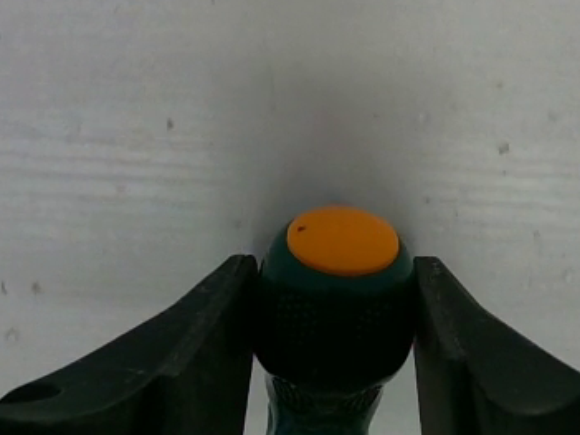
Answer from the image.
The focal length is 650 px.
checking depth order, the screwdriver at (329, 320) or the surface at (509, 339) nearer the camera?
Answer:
surface at (509, 339)
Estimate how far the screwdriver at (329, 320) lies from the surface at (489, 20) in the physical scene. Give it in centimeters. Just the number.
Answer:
7.2
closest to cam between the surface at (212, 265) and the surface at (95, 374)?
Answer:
surface at (95, 374)
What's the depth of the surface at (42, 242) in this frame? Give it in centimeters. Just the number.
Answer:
15.9
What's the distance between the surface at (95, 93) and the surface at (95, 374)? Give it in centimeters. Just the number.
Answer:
7.9
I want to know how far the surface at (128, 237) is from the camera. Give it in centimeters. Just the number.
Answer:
15.7
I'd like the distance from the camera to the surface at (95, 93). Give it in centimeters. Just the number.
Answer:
14.4
